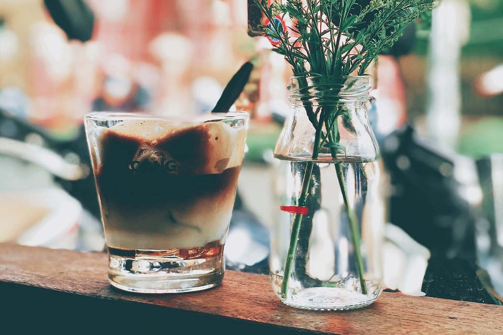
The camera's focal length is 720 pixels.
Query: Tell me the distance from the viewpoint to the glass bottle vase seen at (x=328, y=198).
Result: 36.7 cm
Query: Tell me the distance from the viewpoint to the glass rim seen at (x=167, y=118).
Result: 38.0 cm
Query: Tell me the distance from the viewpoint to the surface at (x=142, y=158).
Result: 38.1 cm
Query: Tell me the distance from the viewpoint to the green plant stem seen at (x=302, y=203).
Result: 36.7 cm
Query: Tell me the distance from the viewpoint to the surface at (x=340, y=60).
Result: 35.9 cm
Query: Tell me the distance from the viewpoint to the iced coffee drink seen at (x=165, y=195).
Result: 38.1 cm
